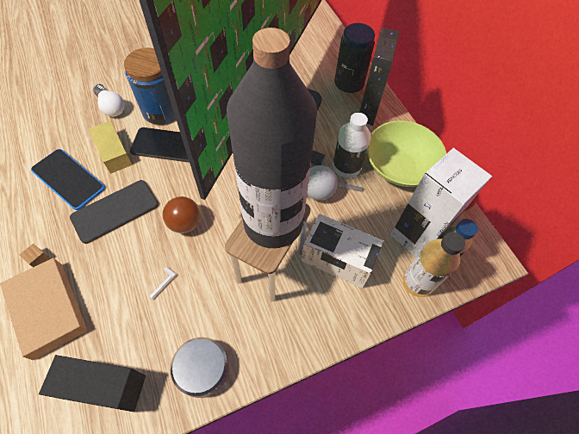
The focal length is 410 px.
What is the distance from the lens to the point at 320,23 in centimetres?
105.9

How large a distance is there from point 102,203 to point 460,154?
2.080 ft

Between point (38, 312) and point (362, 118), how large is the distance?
2.042 ft

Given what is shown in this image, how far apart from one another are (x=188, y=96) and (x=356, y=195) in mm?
414

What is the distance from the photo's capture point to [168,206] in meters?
0.72

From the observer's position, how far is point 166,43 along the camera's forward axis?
42.2cm

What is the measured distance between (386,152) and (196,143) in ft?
1.45

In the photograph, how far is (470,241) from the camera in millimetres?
653

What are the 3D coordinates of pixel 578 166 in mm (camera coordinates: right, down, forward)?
(540, -94, 758)

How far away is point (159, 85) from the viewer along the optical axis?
0.79 m

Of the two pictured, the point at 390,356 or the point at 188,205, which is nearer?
the point at 188,205

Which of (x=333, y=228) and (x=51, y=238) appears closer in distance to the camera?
(x=333, y=228)

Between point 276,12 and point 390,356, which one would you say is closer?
point 276,12

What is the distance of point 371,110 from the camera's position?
33.86 inches

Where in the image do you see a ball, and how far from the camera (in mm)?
(181, 214), 708 mm

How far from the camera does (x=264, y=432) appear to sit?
3.887 feet

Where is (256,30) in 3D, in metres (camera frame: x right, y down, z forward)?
(-0.051, -0.289, 0.634)

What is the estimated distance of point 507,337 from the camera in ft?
4.38

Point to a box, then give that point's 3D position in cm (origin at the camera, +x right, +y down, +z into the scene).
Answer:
(379, 73), at (17.1, -27.3, 77.5)
